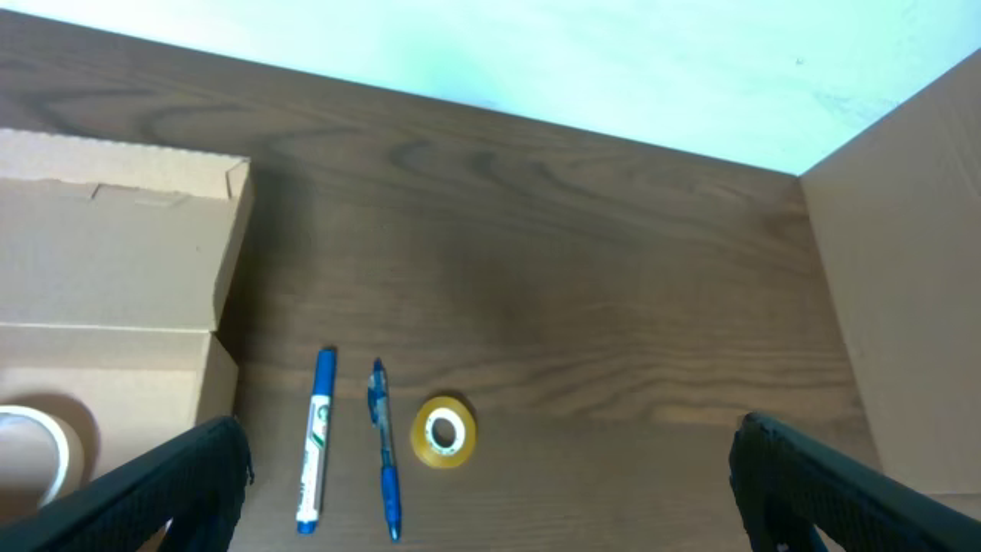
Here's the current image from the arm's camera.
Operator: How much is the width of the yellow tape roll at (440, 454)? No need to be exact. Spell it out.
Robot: Five centimetres
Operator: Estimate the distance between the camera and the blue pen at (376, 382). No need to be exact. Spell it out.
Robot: Forty-three centimetres
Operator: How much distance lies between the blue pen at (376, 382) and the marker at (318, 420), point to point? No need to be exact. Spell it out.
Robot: Six centimetres
